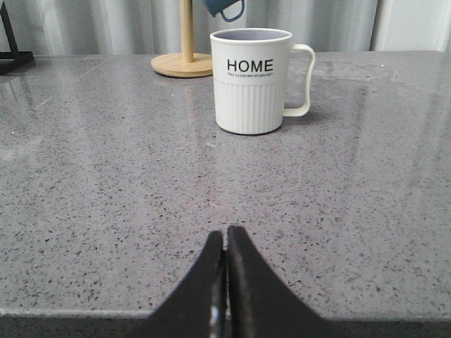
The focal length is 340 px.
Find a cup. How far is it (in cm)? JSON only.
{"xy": [251, 82], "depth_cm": 32.5}
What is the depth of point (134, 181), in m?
0.277
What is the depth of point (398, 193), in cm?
25.9
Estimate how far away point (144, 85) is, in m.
0.519
